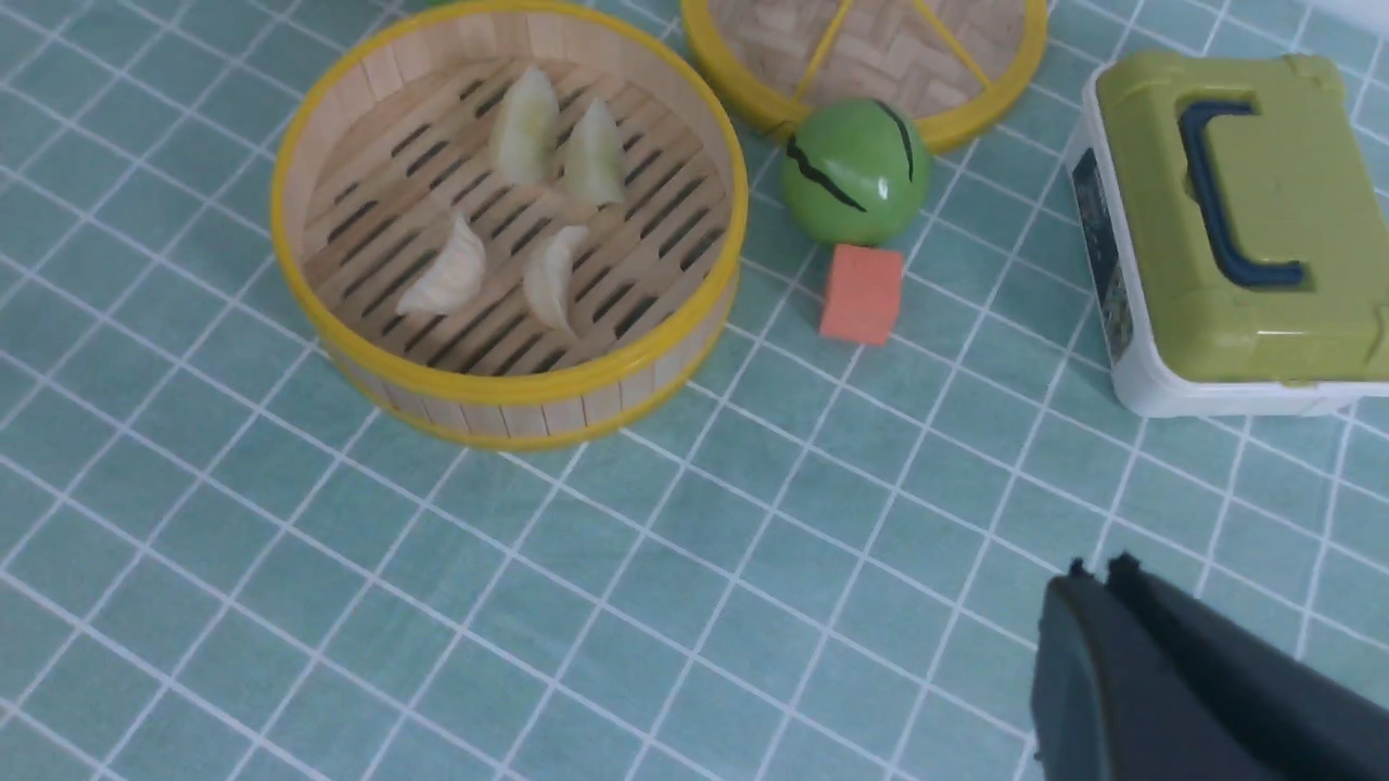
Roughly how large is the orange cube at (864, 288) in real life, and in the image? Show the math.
Physical size ≈ 4.7 cm
Endpoints: (856, 341), (871, 249)
Size in the image = √((871 − 856)² + (341 − 249)²) = 93 px
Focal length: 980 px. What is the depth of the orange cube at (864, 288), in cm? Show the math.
Depth = focal length × physical size / size in the image = 980 × 4.7 / 93 = 49.5 cm
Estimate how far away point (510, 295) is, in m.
0.490
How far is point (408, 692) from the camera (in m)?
0.430
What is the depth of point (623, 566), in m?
0.458
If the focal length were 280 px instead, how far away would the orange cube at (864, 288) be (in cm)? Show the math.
Depth = focal length × physical size / size in the image = 280 × 4.7 / 93 = 14.2 cm
